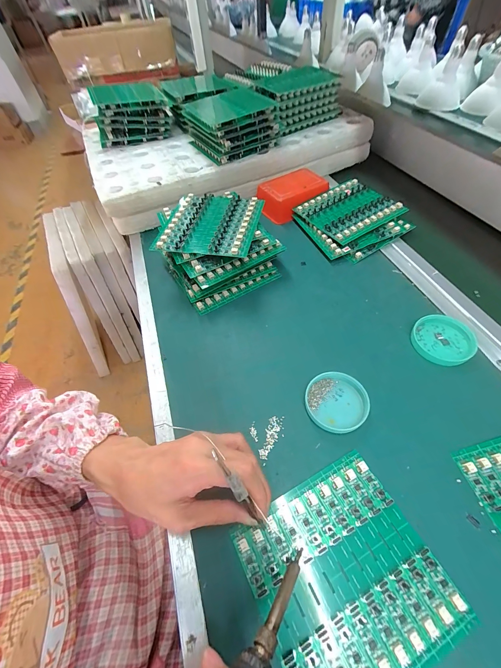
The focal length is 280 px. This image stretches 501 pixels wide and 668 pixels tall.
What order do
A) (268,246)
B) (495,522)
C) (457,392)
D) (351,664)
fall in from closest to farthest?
(351,664) < (495,522) < (457,392) < (268,246)

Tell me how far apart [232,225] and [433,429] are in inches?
13.67

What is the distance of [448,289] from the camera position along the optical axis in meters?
0.388

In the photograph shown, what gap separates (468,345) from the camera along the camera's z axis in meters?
0.332

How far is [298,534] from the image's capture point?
0.238 meters

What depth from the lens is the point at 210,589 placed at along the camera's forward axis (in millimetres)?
220

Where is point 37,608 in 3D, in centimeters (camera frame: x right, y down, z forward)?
(-15.4, 19.9, 20.0)

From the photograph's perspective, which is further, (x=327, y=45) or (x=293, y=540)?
(x=327, y=45)

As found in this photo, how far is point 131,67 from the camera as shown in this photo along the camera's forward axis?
1.049 meters

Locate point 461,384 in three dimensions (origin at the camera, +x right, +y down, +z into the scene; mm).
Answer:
(234, 56, 307)

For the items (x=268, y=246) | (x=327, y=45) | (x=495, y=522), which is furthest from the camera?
(x=327, y=45)

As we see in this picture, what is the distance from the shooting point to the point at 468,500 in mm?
244

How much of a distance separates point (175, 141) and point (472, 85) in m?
0.907

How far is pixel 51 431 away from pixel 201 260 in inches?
10.23

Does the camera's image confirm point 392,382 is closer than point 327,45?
Yes

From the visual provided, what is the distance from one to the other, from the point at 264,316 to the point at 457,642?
332 millimetres

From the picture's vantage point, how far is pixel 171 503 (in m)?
0.214

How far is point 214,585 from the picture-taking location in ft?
0.727

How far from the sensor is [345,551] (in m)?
0.229

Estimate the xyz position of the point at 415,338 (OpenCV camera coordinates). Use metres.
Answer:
(0.207, 0.006, 0.347)

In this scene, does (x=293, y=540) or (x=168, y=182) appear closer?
(x=293, y=540)

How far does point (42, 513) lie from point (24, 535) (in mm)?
42

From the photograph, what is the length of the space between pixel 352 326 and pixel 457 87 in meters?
0.904
